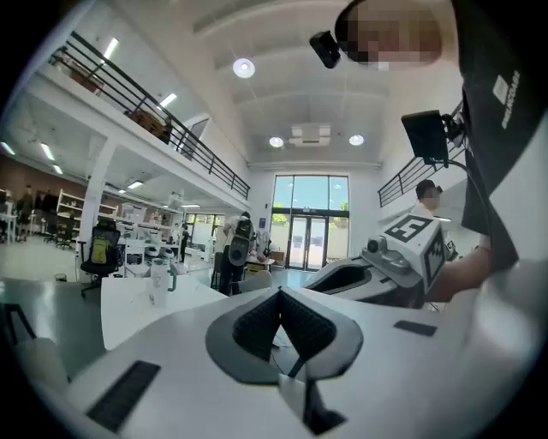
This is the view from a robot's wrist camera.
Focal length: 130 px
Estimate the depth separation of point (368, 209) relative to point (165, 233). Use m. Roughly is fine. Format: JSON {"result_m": 1.9}
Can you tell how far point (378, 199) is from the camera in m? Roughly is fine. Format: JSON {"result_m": 4.4}
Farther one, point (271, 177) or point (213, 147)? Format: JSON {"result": "point (271, 177)"}
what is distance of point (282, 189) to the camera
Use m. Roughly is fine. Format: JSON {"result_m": 5.9}
